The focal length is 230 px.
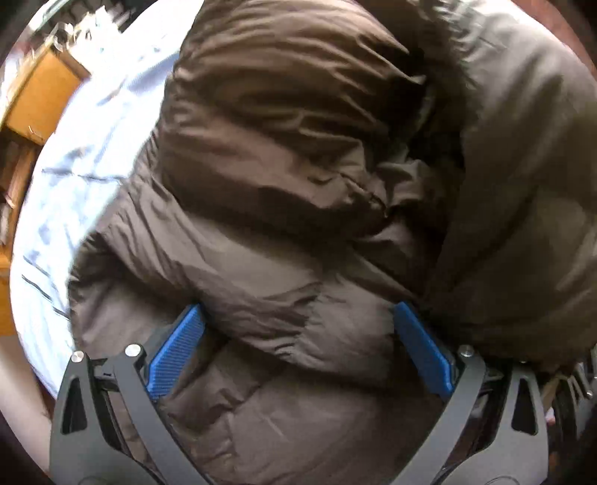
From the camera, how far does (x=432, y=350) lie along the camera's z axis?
0.227ft

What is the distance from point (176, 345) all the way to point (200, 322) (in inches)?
1.04

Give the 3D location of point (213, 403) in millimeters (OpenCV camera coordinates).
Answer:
(-55, 108, 115)

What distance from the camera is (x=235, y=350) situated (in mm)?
130

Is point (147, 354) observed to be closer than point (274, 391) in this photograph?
Yes

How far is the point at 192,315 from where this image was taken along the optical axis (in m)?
0.096

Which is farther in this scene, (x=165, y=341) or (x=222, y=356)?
(x=222, y=356)

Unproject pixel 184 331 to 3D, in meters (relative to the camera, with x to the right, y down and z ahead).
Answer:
(-0.049, 0.040, 0.086)

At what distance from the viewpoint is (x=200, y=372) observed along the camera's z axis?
0.123m

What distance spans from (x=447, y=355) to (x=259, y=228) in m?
0.108

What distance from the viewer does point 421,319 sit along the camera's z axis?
0.284 feet

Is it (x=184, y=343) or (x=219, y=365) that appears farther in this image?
(x=219, y=365)

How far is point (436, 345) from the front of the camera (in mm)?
70

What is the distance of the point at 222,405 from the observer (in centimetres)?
11.6

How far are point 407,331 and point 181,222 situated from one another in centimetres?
12.9

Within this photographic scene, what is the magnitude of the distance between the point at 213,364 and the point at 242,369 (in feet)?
0.065

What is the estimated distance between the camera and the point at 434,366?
0.066m
